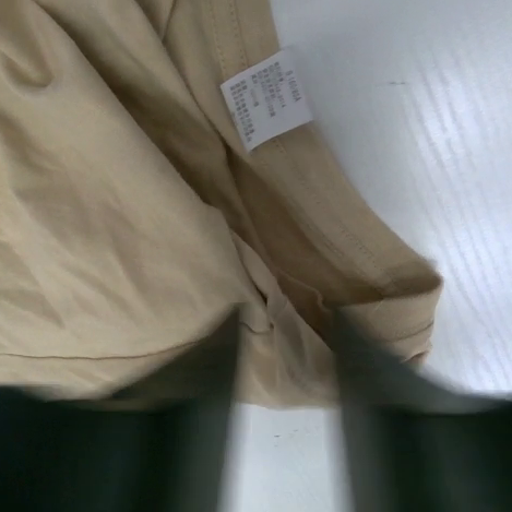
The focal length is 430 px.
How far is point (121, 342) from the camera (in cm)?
21.3
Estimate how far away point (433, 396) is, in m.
0.071
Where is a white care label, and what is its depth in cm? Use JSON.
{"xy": [265, 97], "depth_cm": 18.4}
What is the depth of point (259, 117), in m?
0.185
